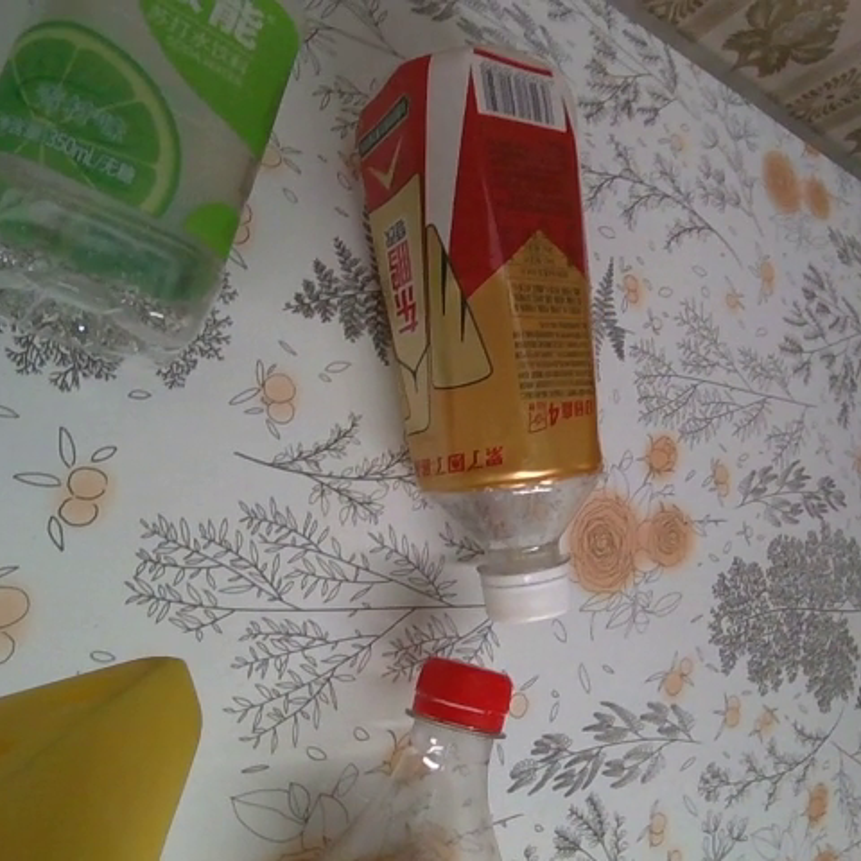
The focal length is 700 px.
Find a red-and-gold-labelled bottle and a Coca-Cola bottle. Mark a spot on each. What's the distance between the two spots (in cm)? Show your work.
Red-and-gold-labelled bottle: at (488, 287), depth ≈ 21.1 cm
Coca-Cola bottle: at (443, 754), depth ≈ 24.6 cm
Difference across the image ≈ 15.9 cm
Depth difference = 24.6 - 21.1 = 3.5 cm
Distance = sqrt(difference across the image^2 + depth difference^2) = sqrt(15.9^2 + 3.5^2) = 16.3 cm
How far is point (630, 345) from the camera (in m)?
0.333
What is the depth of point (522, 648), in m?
0.276
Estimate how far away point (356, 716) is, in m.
0.233
